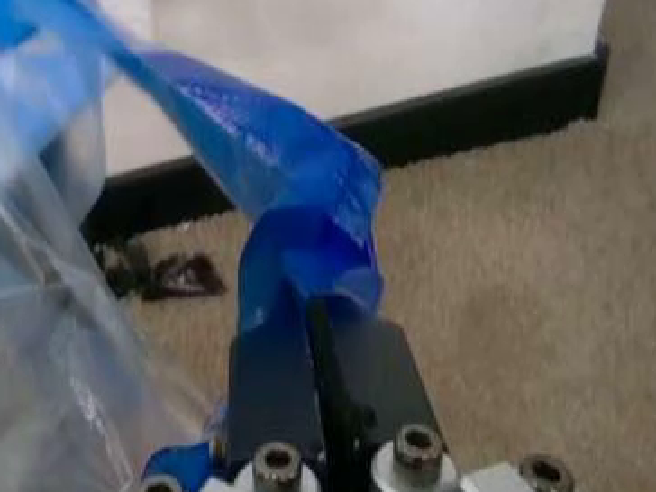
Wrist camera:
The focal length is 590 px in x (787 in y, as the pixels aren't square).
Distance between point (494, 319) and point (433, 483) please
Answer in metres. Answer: Roughly 0.379 metres.
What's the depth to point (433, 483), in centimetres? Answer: Roughly 8.9 centimetres.
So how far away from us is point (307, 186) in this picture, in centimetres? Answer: Roughly 13.1 centimetres.
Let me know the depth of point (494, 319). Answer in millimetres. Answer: Roughly 453 millimetres.
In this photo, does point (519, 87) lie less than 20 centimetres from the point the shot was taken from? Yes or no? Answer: No.
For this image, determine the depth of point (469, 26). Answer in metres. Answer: Roughly 0.515 metres.
